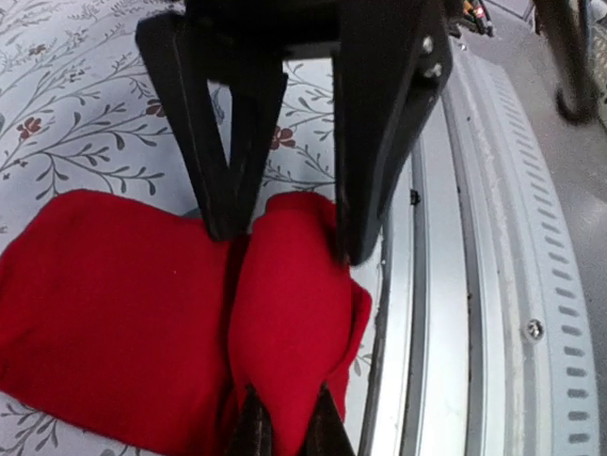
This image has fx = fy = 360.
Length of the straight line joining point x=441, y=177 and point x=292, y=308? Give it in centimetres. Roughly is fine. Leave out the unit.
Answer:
13
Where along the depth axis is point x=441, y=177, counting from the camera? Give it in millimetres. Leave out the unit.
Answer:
188
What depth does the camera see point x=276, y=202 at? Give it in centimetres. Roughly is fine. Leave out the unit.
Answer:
12
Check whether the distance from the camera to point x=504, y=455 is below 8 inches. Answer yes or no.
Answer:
yes
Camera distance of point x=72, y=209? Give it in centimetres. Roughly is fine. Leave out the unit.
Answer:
12
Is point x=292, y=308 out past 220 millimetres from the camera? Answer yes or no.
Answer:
no
